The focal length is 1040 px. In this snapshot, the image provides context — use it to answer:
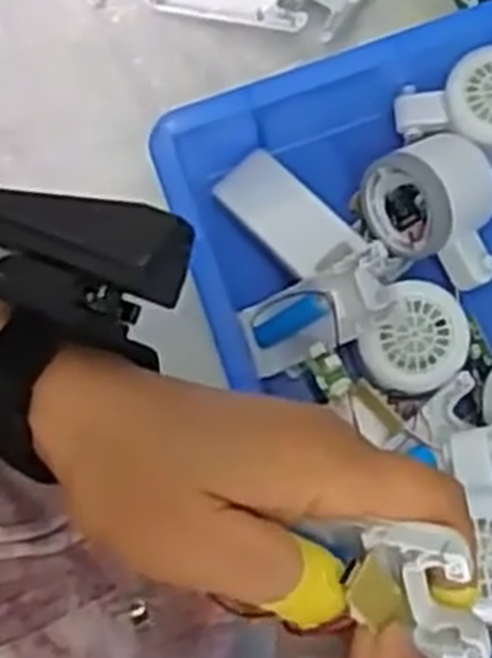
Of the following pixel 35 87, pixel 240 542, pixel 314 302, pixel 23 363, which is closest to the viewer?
pixel 240 542

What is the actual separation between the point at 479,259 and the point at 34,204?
0.947 feet

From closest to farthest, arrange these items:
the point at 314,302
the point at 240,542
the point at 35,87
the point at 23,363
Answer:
the point at 240,542 < the point at 23,363 < the point at 314,302 < the point at 35,87

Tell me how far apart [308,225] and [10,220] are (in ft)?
0.83

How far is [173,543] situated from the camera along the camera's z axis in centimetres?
28.6

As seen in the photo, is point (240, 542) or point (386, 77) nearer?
point (240, 542)

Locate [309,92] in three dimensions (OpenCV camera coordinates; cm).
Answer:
(3.4, -12.6, 54.3)

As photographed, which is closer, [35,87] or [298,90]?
[298,90]

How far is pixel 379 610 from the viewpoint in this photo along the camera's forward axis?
301 millimetres

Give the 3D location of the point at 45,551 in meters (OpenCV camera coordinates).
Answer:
(-0.064, 0.071, 0.342)

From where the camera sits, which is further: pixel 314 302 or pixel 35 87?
pixel 35 87

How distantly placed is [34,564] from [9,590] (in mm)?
14

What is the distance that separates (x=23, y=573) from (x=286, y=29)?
383 millimetres

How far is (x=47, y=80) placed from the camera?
2.071ft

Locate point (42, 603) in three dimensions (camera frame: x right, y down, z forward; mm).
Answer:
(-63, 85, 333)

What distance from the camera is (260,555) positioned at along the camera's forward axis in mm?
284

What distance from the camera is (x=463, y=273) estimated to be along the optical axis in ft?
1.80

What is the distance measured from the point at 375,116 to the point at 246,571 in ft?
1.22

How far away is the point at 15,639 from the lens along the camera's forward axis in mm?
316

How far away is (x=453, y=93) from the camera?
1.805 ft

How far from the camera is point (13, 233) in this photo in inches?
12.85

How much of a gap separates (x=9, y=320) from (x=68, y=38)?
358mm

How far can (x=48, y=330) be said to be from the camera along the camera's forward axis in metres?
0.32
